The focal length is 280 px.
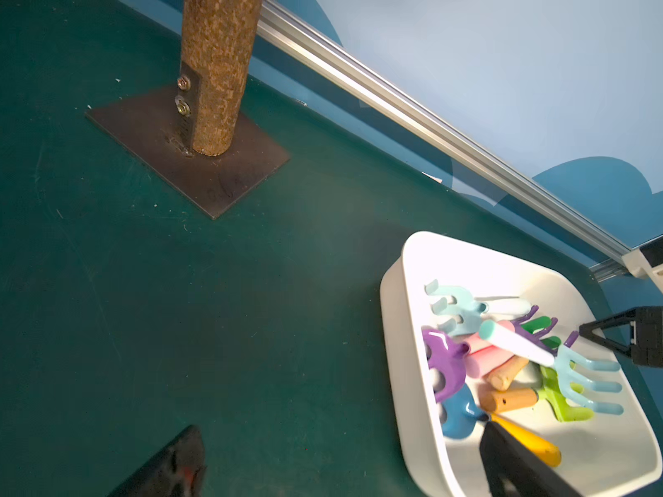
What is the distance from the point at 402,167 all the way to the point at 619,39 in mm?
308

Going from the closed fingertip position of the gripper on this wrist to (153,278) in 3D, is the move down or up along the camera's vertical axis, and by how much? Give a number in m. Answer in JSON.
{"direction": "up", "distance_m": 0.033}

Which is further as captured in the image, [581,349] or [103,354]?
[581,349]

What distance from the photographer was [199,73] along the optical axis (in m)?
0.233

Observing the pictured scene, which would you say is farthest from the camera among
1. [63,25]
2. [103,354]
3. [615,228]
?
[615,228]

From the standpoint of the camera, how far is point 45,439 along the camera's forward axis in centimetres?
16.0

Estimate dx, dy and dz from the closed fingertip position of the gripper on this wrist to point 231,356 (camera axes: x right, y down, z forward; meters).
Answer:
(-0.083, 0.025, 0.128)

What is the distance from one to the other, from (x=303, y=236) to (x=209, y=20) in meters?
0.179

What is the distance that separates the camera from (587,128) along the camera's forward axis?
17.64 inches

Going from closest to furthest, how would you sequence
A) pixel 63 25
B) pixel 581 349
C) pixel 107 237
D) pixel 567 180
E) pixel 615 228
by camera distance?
pixel 107 237 < pixel 63 25 < pixel 581 349 < pixel 567 180 < pixel 615 228

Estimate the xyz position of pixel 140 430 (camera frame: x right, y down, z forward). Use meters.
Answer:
(-0.122, 0.109, 0.178)

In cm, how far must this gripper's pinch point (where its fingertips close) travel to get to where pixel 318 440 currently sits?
15.5

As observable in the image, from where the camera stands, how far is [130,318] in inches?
8.04

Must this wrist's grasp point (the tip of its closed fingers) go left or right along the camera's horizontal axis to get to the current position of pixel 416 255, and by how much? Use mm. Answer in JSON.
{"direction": "right", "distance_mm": 85}

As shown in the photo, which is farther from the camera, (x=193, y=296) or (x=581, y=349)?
(x=581, y=349)

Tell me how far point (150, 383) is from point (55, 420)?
47 millimetres

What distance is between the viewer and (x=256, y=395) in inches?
8.46

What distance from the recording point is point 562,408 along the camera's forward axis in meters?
0.328

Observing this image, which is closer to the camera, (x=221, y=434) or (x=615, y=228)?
(x=221, y=434)

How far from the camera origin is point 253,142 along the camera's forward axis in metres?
0.337

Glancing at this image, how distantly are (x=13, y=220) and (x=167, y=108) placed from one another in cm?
16.1

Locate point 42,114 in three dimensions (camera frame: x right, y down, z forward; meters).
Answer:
(-0.238, -0.103, 0.246)

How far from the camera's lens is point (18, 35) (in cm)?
27.1

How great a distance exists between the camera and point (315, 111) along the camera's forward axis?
1.390 ft

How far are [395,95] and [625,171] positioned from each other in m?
0.467

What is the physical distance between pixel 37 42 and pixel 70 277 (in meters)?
0.226

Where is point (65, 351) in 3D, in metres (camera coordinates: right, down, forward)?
(-0.168, 0.062, 0.181)
